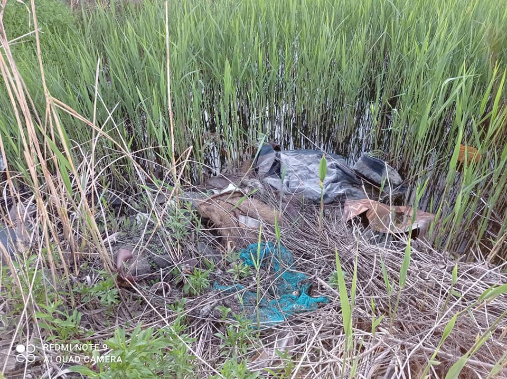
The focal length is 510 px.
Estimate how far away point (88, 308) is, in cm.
214.0
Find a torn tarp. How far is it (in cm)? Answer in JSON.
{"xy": [307, 171], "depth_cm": 302.9}
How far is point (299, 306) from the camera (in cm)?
219.4
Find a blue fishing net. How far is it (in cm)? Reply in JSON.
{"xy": [280, 290], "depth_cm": 231.4}
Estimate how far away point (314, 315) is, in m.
2.153
